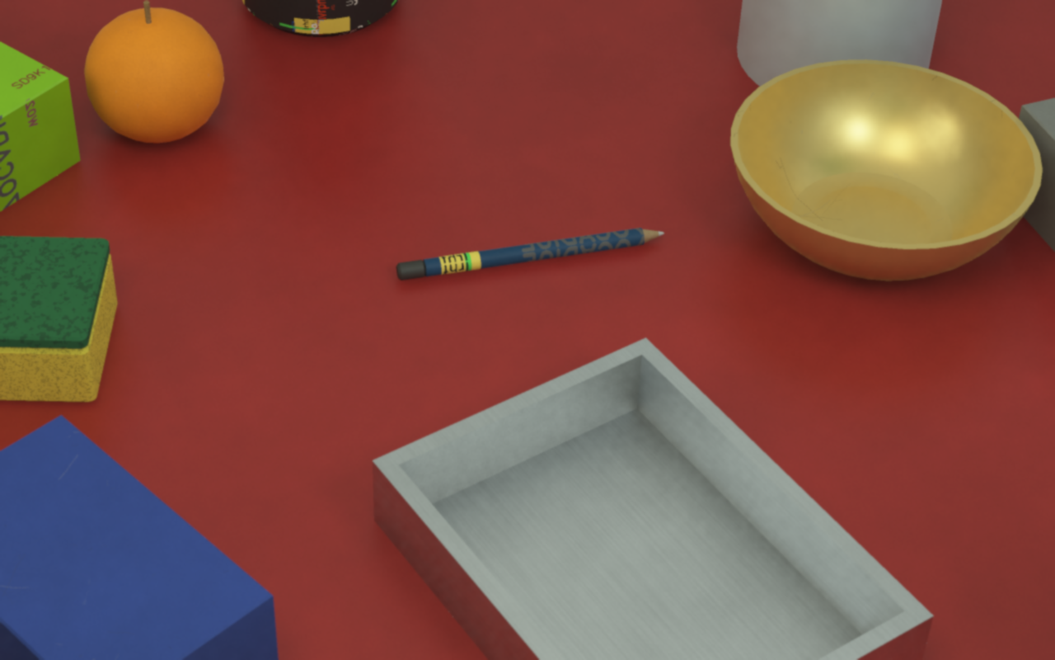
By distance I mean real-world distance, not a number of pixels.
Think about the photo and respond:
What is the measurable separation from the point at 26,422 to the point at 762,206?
0.303 meters

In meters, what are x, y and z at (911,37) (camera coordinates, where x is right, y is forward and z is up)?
(0.174, 0.923, 0.133)

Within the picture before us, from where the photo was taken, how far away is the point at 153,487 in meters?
0.753

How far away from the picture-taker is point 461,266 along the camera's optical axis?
84.4 centimetres

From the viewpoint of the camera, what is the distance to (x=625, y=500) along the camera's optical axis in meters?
0.752

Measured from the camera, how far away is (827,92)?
896 mm

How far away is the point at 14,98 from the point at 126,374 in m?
0.139

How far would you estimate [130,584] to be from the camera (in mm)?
651

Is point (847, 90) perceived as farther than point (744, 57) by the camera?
No

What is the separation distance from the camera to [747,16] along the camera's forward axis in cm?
94.6

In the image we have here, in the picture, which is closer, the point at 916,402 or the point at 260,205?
the point at 916,402

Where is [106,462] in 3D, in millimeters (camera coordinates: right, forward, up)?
(-143, 691, -45)

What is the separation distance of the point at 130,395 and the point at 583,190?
0.223 metres

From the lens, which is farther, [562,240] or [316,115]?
[316,115]

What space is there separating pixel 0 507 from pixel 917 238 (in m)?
0.405

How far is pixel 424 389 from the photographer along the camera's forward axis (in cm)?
79.6

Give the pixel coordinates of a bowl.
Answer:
[883,167]

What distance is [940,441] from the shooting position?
784mm
